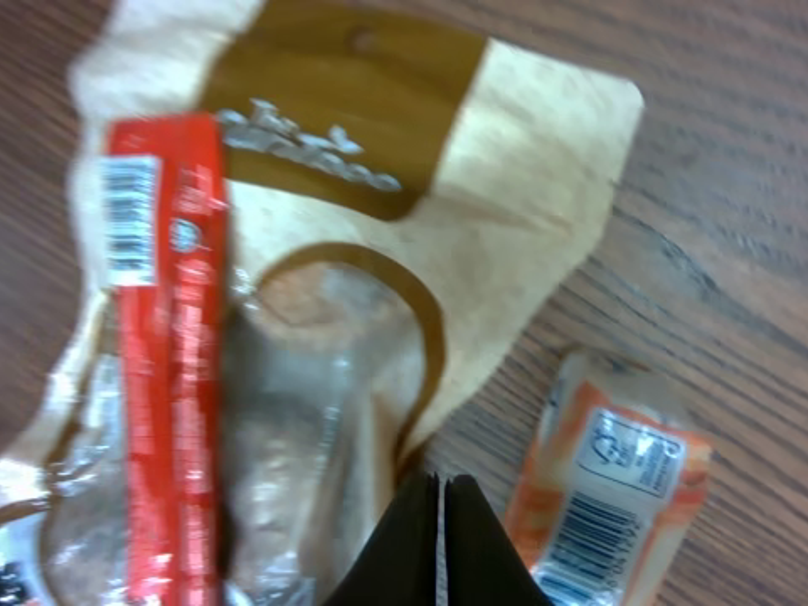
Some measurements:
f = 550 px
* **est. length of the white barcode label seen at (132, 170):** 3.2 cm
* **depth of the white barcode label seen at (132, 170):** 13.4 cm
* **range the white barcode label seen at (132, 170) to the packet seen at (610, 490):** 13.3 cm
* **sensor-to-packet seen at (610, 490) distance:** 10.6 cm
